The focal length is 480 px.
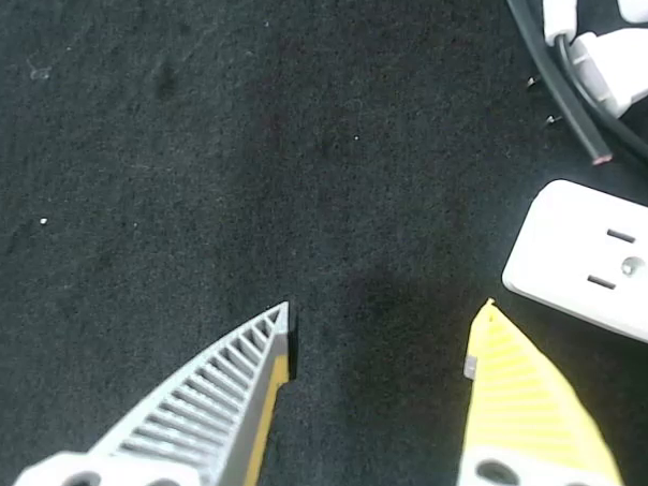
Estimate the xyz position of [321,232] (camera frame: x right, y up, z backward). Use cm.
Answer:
(-0.1, 0.3, -14.3)

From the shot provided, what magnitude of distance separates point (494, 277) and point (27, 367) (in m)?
0.146

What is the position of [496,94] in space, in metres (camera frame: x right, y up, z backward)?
(0.049, 0.042, -0.138)

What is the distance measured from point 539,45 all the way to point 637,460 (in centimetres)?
10.9

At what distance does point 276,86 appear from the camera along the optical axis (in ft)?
0.497

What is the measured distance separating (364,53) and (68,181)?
0.342 ft

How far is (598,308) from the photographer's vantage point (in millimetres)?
111

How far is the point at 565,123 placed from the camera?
0.437 feet

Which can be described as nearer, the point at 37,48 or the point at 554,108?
the point at 554,108

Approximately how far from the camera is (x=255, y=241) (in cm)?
14.7

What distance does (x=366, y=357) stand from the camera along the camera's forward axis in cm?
13.6

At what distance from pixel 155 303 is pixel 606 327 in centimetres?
12.4

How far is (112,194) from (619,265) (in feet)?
0.477

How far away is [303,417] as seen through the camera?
0.451 feet

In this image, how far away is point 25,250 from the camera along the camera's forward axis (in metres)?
0.161

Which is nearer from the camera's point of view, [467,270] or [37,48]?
[467,270]

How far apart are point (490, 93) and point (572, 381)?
0.081 meters

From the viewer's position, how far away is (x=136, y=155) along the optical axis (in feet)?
0.518

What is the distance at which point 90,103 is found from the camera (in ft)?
0.537

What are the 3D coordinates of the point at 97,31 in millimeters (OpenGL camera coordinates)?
(-77, 72, -167)

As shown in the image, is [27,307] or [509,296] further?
[27,307]
